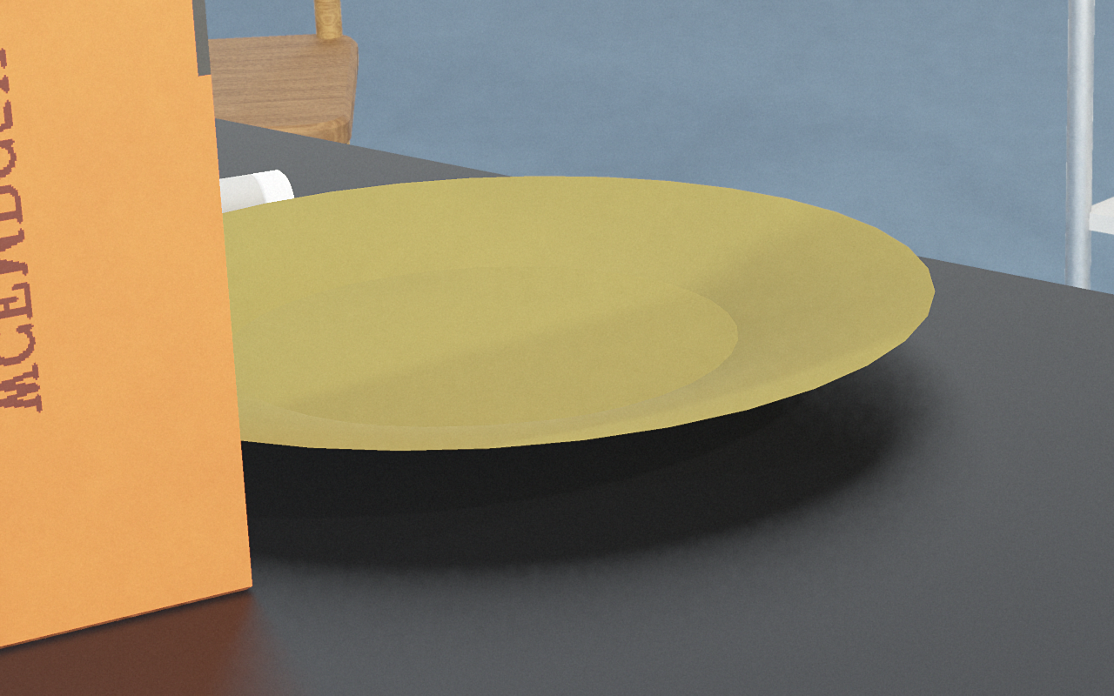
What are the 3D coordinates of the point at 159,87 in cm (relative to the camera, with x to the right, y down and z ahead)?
(-7.1, -4.7, 52.4)

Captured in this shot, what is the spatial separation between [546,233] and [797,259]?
0.242 ft

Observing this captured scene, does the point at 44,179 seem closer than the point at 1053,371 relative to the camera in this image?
Yes

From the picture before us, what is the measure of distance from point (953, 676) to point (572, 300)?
226mm

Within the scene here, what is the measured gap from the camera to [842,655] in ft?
1.703

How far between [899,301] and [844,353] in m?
0.038

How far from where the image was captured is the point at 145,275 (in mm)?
532

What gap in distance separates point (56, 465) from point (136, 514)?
0.019 metres

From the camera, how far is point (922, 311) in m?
0.656

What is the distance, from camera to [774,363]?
64.1 centimetres

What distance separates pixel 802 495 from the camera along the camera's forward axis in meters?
0.594

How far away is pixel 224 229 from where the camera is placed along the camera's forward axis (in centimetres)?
75.1

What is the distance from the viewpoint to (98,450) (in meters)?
0.536

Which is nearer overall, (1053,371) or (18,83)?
(18,83)

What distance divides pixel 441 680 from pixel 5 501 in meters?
0.086

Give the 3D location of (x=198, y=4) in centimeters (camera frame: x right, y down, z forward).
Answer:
(-6.4, -6.1, 52.3)

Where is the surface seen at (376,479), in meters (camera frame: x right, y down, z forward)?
(-0.038, 0.028, 0.613)

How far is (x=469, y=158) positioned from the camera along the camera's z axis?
4432 millimetres

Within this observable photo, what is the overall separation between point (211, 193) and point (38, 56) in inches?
1.66

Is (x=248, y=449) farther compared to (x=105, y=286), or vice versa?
(x=248, y=449)

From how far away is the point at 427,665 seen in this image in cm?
52.2
